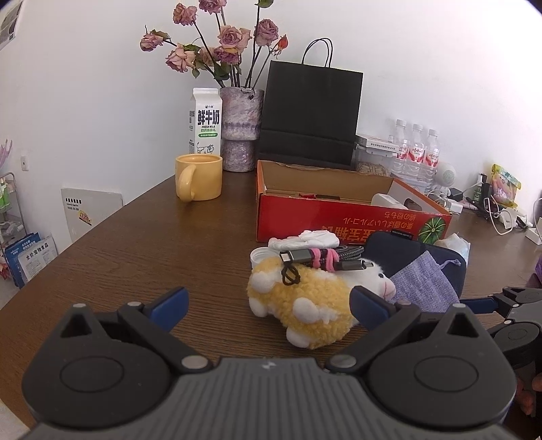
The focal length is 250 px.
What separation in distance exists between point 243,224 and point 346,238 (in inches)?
6.43

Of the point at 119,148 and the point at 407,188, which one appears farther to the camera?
the point at 119,148

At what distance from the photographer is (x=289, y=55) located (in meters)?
0.645

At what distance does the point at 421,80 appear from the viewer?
61.7 centimetres

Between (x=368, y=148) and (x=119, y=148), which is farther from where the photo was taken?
(x=119, y=148)

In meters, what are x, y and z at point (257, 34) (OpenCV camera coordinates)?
(-0.029, -0.462, 0.482)

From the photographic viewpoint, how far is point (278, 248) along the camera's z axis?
0.240 metres

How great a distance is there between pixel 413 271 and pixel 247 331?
0.187 meters

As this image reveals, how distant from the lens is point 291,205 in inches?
13.05

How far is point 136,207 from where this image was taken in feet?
1.408

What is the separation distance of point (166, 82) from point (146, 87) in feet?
0.272

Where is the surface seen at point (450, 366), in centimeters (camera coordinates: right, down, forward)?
(4.8, 3.7, 4.6)

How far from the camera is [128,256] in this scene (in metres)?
0.292

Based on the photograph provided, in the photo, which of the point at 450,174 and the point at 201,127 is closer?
the point at 201,127

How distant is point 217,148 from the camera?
25.48 inches

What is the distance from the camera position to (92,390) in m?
0.039

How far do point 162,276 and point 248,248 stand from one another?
123 millimetres
